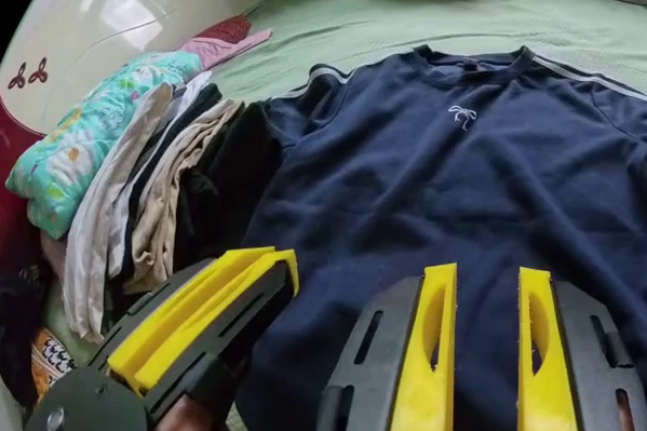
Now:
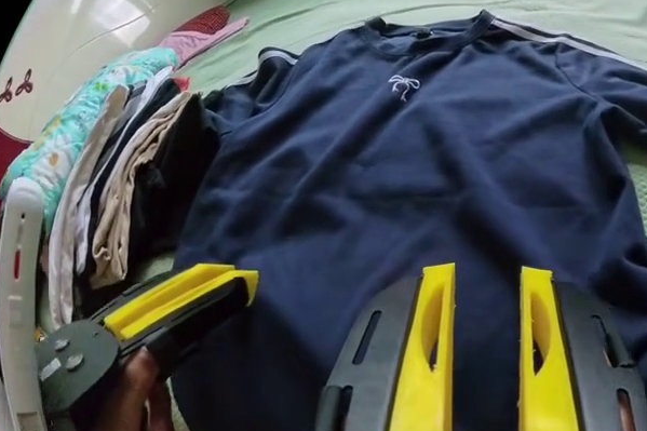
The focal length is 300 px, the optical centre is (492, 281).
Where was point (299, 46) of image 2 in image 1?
[344, 66]
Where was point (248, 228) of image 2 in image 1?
[324, 241]
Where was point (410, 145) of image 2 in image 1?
[479, 172]
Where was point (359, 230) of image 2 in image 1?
[441, 249]
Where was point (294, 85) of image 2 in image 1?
[349, 105]
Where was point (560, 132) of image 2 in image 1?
[607, 168]
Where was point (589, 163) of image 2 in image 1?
[634, 196]
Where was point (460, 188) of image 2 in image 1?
[532, 215]
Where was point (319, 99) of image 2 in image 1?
[379, 122]
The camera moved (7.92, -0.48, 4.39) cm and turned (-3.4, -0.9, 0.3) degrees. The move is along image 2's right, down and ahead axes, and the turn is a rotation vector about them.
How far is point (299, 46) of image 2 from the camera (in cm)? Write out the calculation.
In image 1: (344, 66)
Lens distortion: too large to triangulate
Depth by eye ≈ 42.5 cm
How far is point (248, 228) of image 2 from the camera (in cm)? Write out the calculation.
In image 1: (324, 241)
Lens distortion: too large to triangulate
Depth by eye ≈ 25.5 cm
